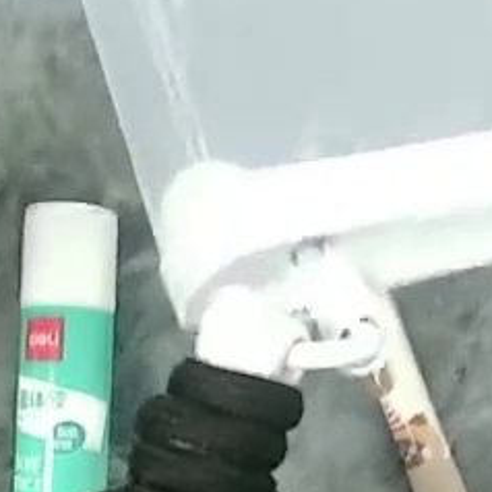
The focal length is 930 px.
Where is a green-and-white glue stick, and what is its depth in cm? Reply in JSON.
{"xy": [69, 238], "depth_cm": 20.3}
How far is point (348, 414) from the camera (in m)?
0.22
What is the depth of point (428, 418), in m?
0.21
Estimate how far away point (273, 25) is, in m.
0.21
